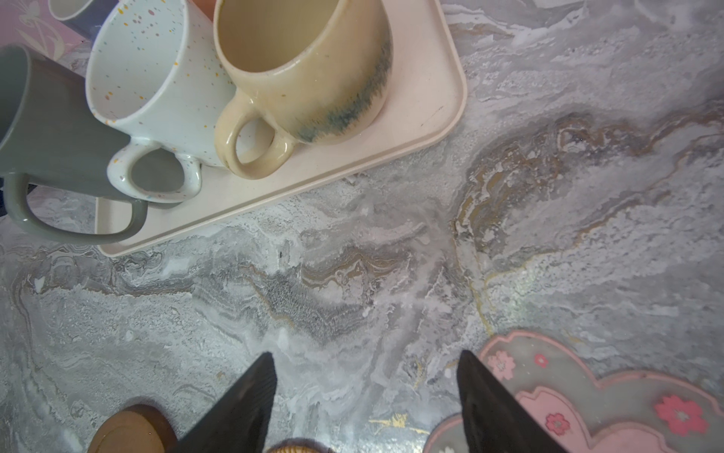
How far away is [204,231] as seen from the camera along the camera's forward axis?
24.3 centimetres

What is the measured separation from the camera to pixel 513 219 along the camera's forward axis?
16.5 cm

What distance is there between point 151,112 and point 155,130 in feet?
0.047

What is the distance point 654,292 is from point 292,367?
23.1 centimetres

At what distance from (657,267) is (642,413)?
0.072 metres

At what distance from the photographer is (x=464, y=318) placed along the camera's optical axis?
0.164 metres

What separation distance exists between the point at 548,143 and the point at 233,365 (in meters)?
0.281

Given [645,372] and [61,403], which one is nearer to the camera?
[645,372]

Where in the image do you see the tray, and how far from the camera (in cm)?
[424, 97], 19.2 cm

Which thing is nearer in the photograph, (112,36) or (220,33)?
(220,33)

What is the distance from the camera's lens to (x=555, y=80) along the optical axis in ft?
0.556

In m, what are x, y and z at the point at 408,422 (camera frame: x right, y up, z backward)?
(0.029, -0.122, -0.165)

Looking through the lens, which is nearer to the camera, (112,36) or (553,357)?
(553,357)

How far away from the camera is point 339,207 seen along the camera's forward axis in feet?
0.668

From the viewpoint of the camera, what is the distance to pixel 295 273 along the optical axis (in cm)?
20.6

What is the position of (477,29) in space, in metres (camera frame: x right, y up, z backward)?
(0.085, 0.134, -0.191)

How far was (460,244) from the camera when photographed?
0.172 m

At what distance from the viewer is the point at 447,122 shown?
0.603ft
